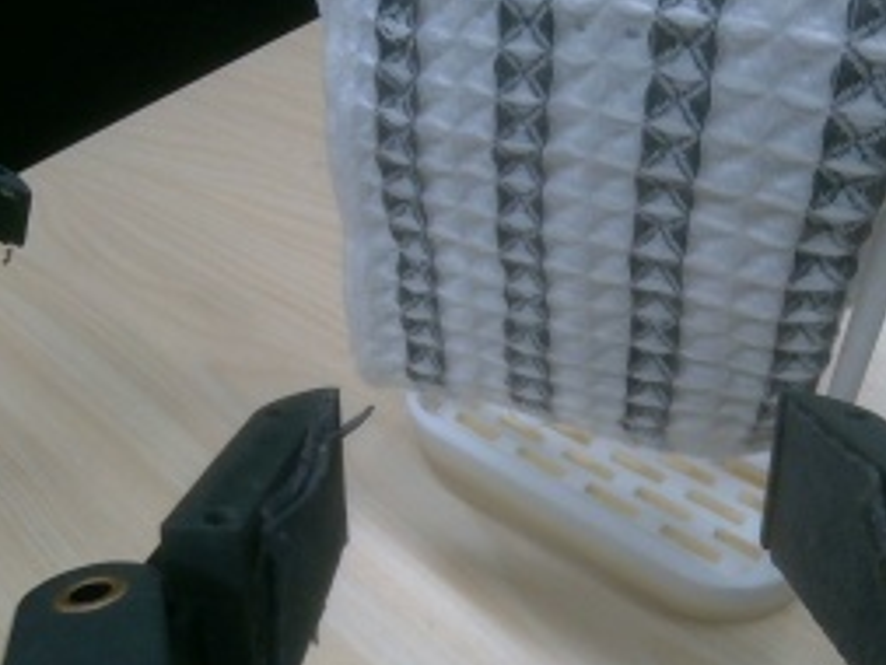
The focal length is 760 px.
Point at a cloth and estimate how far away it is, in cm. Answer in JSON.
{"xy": [639, 194], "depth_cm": 18.4}
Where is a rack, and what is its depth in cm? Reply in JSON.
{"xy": [604, 509], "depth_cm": 26.0}
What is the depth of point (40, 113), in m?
1.077
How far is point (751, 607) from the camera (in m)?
0.245
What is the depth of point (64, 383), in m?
0.374
